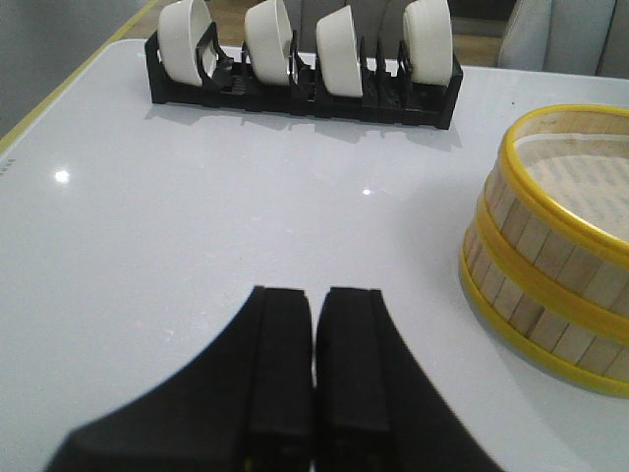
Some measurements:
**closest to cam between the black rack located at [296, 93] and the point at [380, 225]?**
point at [380, 225]

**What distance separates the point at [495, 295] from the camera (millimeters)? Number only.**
386

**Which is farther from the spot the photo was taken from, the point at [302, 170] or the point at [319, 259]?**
point at [302, 170]

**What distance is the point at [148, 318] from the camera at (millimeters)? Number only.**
379

